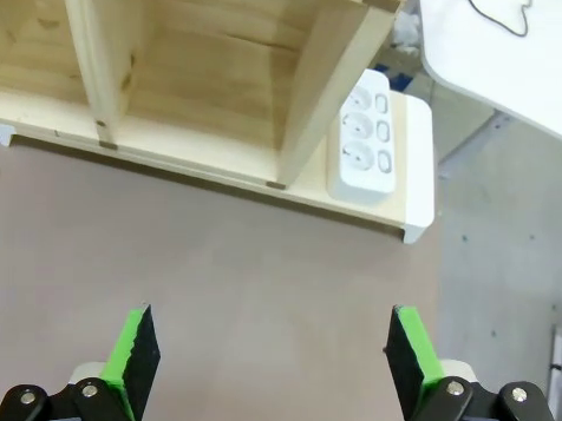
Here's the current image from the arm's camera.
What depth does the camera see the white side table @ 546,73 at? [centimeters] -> 82.8 centimetres
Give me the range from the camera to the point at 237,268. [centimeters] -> 48.9 centimetres
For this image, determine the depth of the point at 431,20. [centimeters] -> 76.6 centimetres
